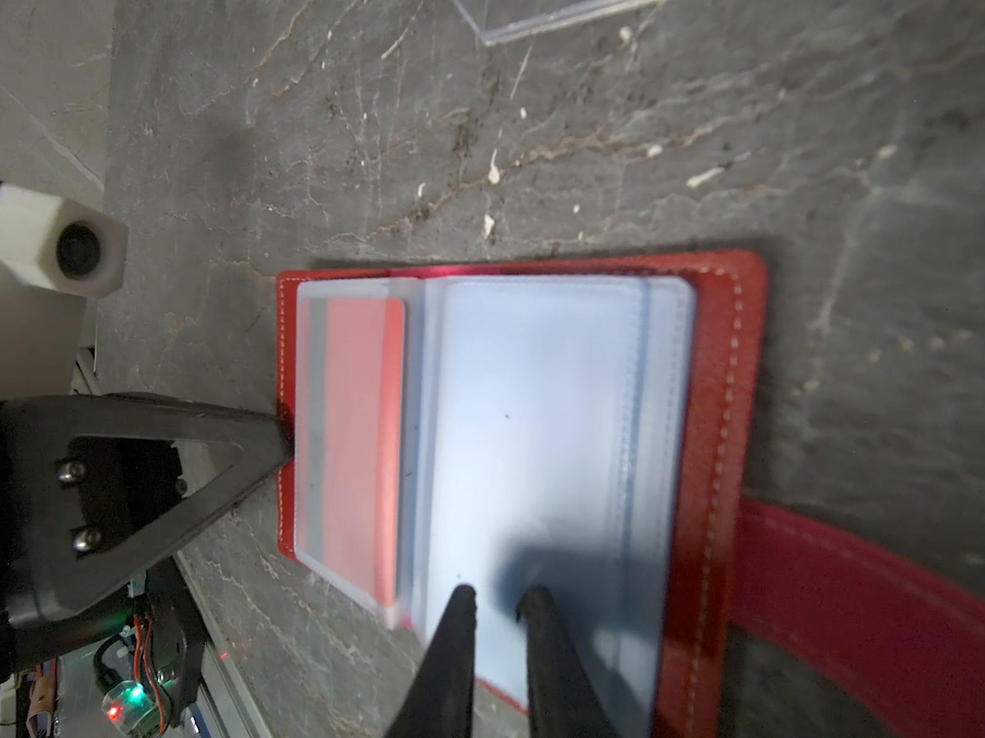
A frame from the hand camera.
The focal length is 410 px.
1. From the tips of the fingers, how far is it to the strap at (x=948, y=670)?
about 75mm
